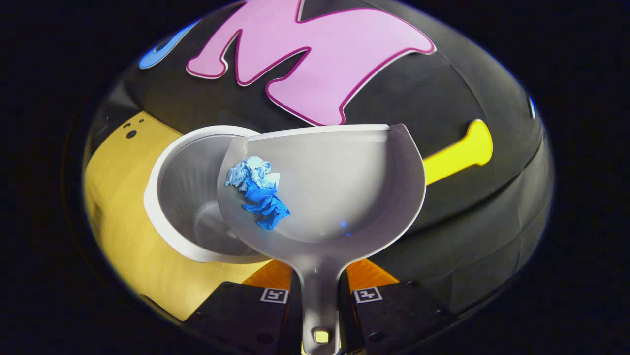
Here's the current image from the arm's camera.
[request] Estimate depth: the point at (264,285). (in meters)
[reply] 0.075 meters
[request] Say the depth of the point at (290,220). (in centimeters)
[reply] 15.1 centimeters
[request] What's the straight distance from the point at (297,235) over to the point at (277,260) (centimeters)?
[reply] 4.3 centimeters
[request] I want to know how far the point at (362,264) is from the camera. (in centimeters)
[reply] 10.0 centimeters
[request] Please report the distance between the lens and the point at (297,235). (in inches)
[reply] 5.7 inches
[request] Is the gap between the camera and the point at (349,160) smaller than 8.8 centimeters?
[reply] no
